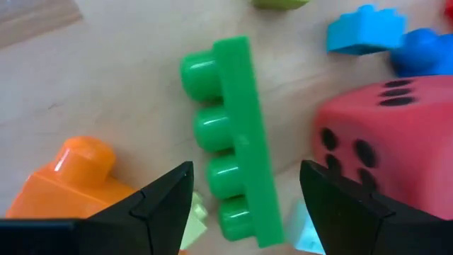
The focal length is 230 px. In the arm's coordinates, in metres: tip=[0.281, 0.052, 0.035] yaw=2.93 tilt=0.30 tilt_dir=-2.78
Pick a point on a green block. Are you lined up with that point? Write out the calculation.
Green block: at (234, 142)
Where the gripper would land: (238, 158)
Error right in the image ≈ -0.002 m
Error up in the image ≈ 0.009 m
Image right, in the arm's axes = (cos(yaw), sin(yaw)) = (cos(2.93), sin(2.93)) = (-0.978, 0.210)
Image up, in the arm's axes = (-sin(yaw), cos(yaw)) = (-0.210, -0.978)
Move = error right × image right + error up × image up = -0.002 × (-0.978, 0.210) + 0.009 × (-0.210, -0.978) = (0.000, -0.009) m
Goal = tip + move = (0.281, 0.052) + (0.000, -0.009) = (0.281, 0.043) m
Distance to move = √(0.000² + (-0.009)²) = 0.009 m
Lined up (within 0.02 m)? 0.009 < 0.02, so yes
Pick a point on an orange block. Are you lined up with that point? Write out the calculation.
Orange block: at (67, 176)
Where the gripper would land: (238, 158)
Error right in the image ≈ -0.087 m
Error up in the image ≈ -0.004 m
Image right, in the arm's axes = (cos(yaw), sin(yaw)) = (cos(2.93), sin(2.93)) = (-0.978, 0.210)
Image up, in the arm's axes = (-sin(yaw), cos(yaw)) = (-0.210, -0.978)
Move = error right × image right + error up × image up = -0.087 × (-0.978, 0.210) + (-0.004) × (-0.210, -0.978) = (0.086, -0.014) m
Goal = tip + move = (0.281, 0.052) + (0.086, -0.014) = (0.367, 0.038) m
Distance to move = √(0.086² + (-0.014)²) = 0.087 m
Lined up (within 0.02 m)? 0.087 ≥ 0.02, so no
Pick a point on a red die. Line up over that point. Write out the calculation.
Red die: at (385, 142)
Where the gripper would land: (238, 158)
Error right in the image ≈ 0.063 m
Error up in the image ≈ 0.012 m
Image right, in the arm's axes = (cos(yaw), sin(yaw)) = (cos(2.93), sin(2.93)) = (-0.978, 0.210)
Image up, in the arm's axes = (-sin(yaw), cos(yaw)) = (-0.210, -0.978)
Move = error right × image right + error up × image up = 0.063 × (-0.978, 0.210) + 0.012 × (-0.210, -0.978) = (-0.064, 0.001) m
Goal = tip + move = (0.281, 0.052) + (-0.064, 0.001) = (0.217, 0.053) m
Distance to move = √((-0.064)² + 0.001²) = 0.064 m
Lined up before the move (within 0.02 m)? 0.064 ≥ 0.02, so no
